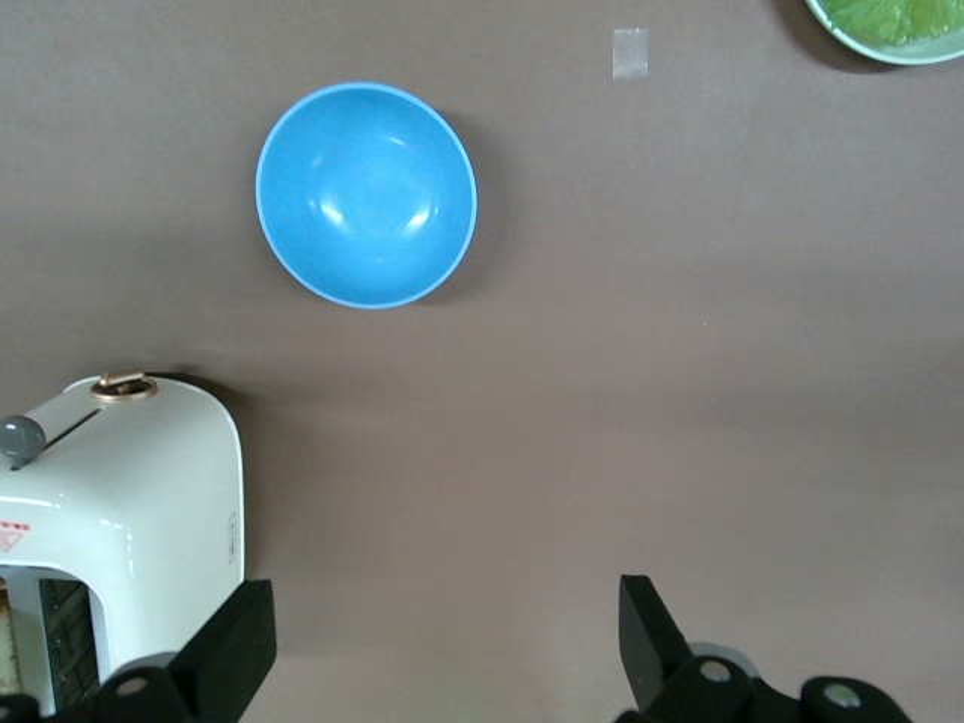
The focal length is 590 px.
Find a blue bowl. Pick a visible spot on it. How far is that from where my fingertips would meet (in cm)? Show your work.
Where the fingertips would meet: at (450, 588), depth ~ 16.4 cm
Blue bowl: at (366, 195), depth ~ 39.7 cm
Forward = object depth - fingertip depth = 39.7 - 16.4 = 23.3 cm
Right of the fingertips ~ -7.1 cm
Down from the fingertips ~ -18.0 cm
Total distance = sqrt(forward**2 + right**2 + down**2) = sqrt(23.3**2 + (-7.1)**2 + (-18.0)**2) = 30.3 cm
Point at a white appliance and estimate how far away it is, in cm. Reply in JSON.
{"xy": [122, 520], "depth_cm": 31.5}
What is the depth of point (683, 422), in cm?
47.9
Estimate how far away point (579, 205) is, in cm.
42.0
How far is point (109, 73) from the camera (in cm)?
37.6
